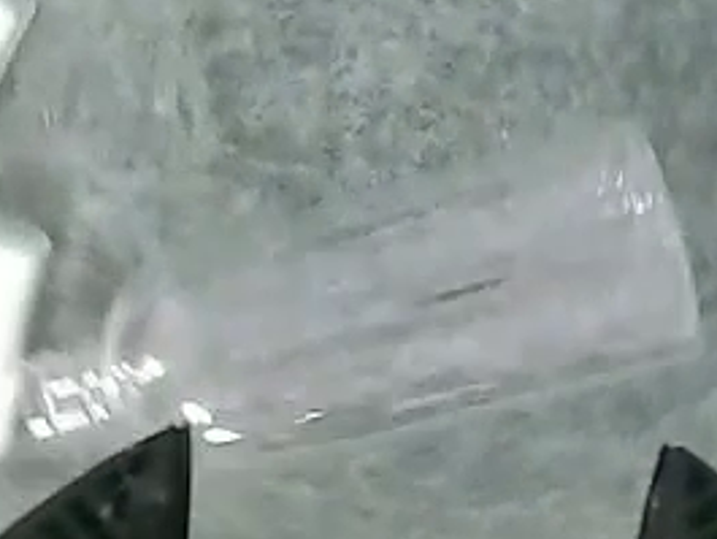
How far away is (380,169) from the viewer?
22.6 centimetres

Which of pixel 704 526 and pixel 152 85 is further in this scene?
pixel 152 85

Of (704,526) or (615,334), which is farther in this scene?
(615,334)

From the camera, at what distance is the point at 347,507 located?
9.54 inches

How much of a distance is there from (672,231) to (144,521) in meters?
0.140

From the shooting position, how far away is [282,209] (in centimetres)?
22.8

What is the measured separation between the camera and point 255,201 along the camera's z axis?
228mm

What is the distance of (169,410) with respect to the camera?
237 millimetres

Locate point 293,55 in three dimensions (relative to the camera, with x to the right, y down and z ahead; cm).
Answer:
(-1.2, -3.9, 22.2)

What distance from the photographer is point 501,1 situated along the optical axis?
0.721 feet

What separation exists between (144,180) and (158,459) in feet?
0.355

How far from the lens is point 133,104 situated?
0.223 meters

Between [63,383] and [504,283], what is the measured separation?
87 millimetres

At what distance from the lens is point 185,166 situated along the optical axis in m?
0.226

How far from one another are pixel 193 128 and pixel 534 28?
0.212 feet

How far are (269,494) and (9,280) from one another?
6.5 cm

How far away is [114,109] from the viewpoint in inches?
8.80

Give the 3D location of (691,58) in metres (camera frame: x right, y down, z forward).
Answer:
(0.060, -0.038, 0.222)

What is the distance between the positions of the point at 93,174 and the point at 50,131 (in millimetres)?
11

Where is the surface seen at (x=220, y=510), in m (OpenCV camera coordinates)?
(-0.028, 0.048, 0.242)
